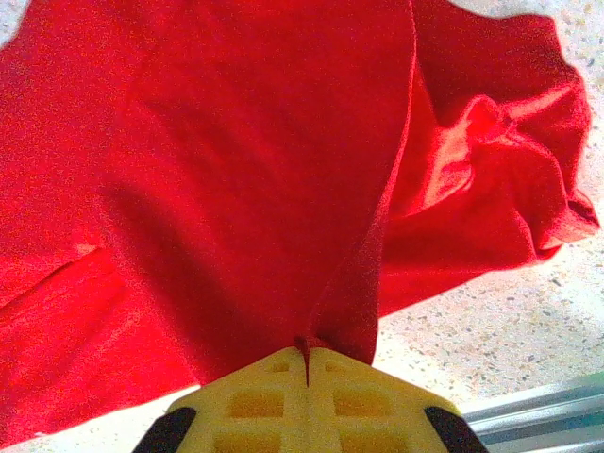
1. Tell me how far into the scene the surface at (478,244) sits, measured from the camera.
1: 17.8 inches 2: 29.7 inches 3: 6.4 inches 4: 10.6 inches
3
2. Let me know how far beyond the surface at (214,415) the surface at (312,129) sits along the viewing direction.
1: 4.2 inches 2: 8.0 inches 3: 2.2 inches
1
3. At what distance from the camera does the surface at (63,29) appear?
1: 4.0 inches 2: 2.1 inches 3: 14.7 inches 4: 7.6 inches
4
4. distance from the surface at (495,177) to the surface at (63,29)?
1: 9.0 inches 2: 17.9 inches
1
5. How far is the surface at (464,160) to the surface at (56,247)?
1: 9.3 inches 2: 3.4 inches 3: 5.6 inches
1
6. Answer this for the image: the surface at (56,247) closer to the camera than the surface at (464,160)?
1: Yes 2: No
2
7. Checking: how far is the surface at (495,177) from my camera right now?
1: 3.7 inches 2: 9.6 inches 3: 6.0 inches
3
